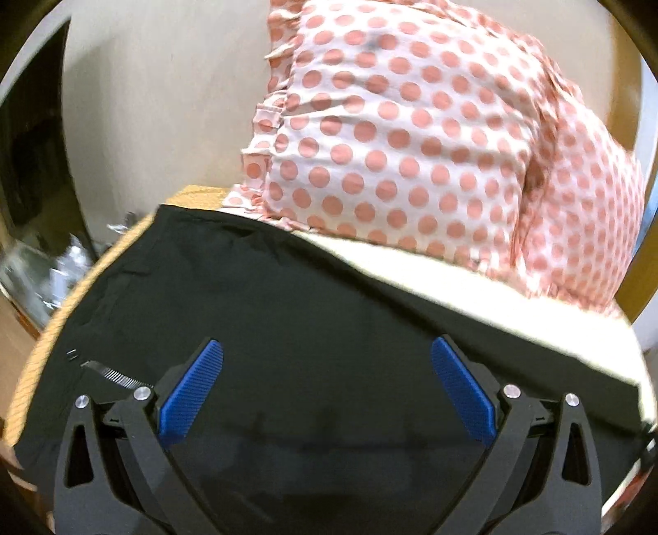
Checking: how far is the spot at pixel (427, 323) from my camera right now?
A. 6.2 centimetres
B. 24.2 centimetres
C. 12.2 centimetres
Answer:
B
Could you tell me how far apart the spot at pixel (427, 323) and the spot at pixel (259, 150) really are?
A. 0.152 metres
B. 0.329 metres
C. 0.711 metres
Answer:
B
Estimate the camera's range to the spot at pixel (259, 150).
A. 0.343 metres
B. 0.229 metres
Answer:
A
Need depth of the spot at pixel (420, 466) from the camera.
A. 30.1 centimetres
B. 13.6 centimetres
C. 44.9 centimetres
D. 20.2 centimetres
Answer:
B
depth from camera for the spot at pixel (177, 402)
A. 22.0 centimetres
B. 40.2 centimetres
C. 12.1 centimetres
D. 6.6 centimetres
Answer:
D
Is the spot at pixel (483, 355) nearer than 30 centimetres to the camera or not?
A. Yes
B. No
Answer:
A
